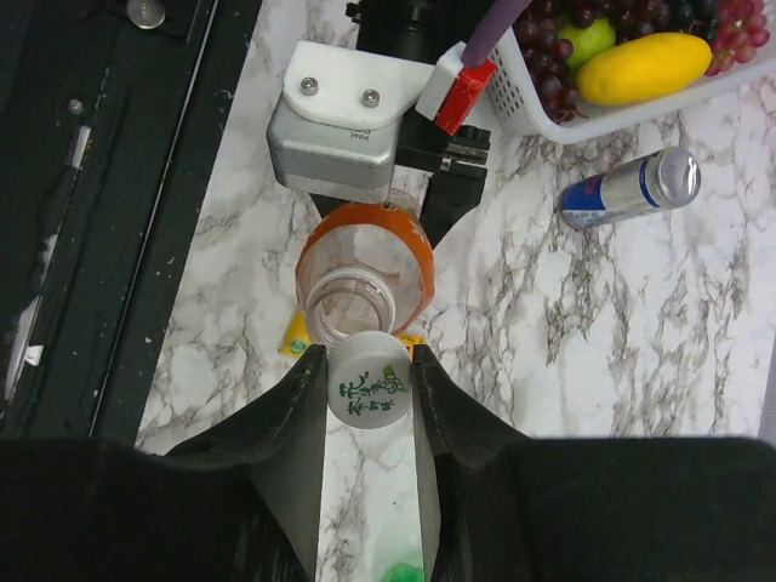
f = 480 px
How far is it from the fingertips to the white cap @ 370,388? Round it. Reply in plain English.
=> Straight-line range from the fingertips to the white cap @ 370,388: 1 cm.
